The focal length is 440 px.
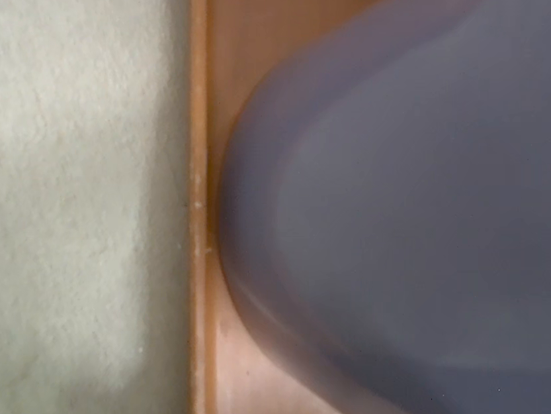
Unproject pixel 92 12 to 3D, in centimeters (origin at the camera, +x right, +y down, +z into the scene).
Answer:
(-3.8, -3.8, 8.6)

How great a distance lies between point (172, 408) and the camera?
95 mm

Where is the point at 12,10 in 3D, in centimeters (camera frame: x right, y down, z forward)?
(-5.2, -3.7, 7.9)

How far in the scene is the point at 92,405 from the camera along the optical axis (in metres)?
0.087

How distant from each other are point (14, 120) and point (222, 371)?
0.066 metres

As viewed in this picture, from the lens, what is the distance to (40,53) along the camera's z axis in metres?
0.082

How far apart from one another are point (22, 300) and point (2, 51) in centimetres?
4.6

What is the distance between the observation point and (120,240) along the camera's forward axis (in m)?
0.089

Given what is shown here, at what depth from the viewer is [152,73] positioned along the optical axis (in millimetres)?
92

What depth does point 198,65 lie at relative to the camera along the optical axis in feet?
0.297

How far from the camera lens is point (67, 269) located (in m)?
0.084

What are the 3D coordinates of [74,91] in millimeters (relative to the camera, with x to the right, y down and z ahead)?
(-42, -22, 85)

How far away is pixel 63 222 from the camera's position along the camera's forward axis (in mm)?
84

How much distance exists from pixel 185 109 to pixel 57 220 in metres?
0.035

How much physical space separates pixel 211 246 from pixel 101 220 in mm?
25

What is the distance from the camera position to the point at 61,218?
0.274 feet
